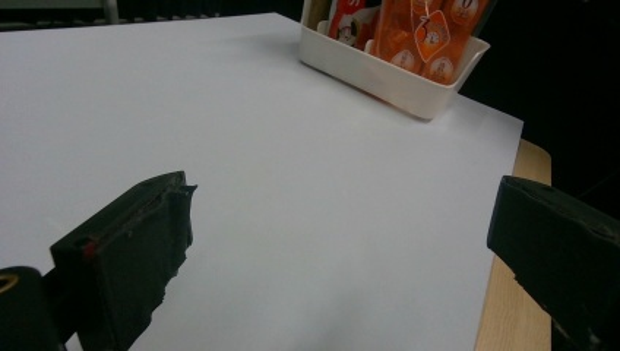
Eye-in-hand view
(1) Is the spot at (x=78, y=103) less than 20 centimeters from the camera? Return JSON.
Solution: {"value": false}
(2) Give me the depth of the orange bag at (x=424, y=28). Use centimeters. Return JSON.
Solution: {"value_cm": 37}
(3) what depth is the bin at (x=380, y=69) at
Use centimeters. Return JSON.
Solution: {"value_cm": 39}
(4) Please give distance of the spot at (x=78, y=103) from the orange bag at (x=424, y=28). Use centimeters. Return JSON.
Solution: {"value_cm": 36}
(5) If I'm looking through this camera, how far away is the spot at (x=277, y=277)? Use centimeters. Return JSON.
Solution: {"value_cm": 18}
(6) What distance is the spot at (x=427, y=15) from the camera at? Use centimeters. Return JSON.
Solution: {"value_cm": 36}
